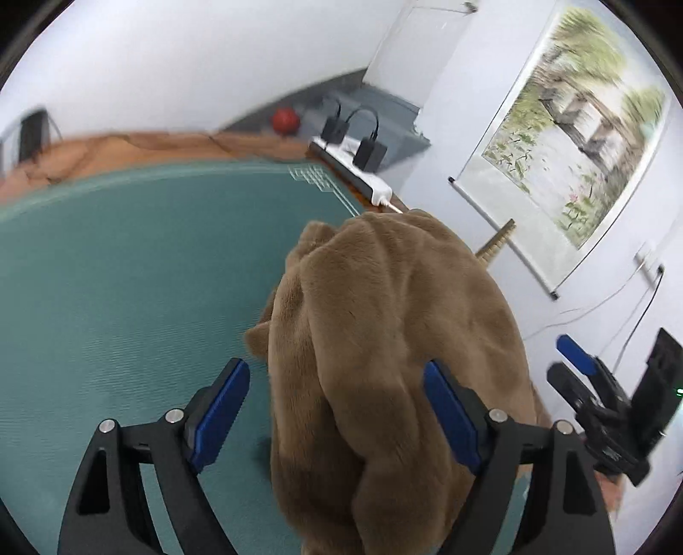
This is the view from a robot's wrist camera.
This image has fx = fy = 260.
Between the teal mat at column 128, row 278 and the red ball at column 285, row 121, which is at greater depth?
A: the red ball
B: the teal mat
A: the red ball
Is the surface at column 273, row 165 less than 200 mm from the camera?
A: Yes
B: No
B: No
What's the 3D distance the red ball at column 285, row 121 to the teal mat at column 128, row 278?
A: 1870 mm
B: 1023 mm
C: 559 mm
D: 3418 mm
A: 1870 mm
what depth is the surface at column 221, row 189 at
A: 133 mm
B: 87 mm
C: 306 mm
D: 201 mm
C: 306 mm
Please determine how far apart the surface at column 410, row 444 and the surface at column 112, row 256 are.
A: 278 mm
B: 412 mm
A: 278 mm
